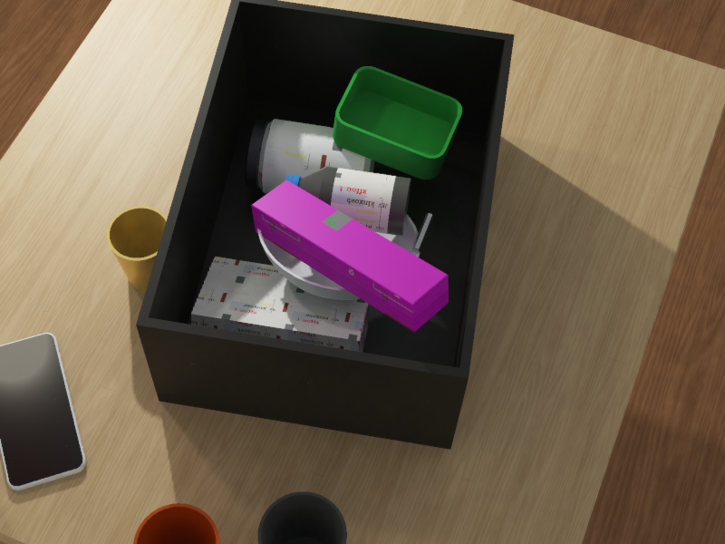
the tray @ <396, 122> observed depth: 128.7 centimetres
the phone @ <36, 414> camera distance: 119.4 centimetres
the spot at pixel <298, 388> / the bottle @ <362, 196> distance: 19.9 centimetres
the spot at pixel <316, 90> or the spot at pixel <388, 467> farther away: the spot at pixel <316, 90>
the spot at pixel <419, 14> camera range: 147.9 centimetres
camera depth of the bottle @ <362, 196>: 117.2 centimetres
the spot at pixel <149, 86> depth: 141.2 centimetres
